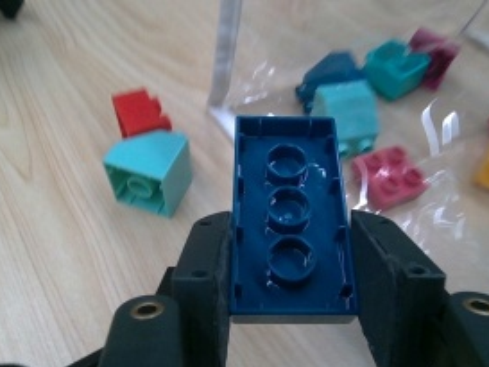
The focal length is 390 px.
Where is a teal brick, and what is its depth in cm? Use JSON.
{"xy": [147, 162], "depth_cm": 18.2}
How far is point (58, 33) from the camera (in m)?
0.291
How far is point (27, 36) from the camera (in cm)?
28.5
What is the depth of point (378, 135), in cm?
25.0
